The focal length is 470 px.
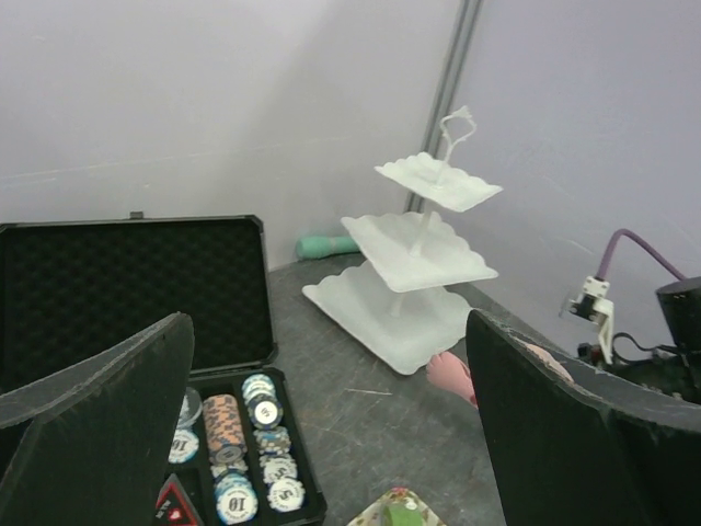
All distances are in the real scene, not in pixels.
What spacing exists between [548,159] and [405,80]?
294mm

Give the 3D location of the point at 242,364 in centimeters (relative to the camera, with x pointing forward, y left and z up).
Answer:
(61.7, 14.2, -13.3)

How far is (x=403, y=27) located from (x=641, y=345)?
66.5 centimetres

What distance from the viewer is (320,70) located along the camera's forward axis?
2.480 feet

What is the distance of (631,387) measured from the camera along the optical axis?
91mm

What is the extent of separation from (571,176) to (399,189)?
355mm

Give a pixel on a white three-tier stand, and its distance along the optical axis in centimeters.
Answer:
(416, 263), 74.8 centimeters

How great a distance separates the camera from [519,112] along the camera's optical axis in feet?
2.81

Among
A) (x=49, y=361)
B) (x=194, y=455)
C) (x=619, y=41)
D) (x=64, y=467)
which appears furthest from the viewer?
(x=619, y=41)

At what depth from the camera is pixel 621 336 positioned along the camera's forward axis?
0.81m

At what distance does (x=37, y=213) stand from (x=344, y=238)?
21.47 inches

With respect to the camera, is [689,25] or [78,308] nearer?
[78,308]

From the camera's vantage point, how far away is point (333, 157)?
872 millimetres

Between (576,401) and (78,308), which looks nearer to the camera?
(576,401)

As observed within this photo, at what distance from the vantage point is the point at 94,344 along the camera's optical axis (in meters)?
0.57

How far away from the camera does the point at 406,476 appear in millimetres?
587

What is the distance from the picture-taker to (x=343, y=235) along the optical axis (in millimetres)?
1000

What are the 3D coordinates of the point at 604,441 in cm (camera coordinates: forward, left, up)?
(7.7, -4.1, -2.9)
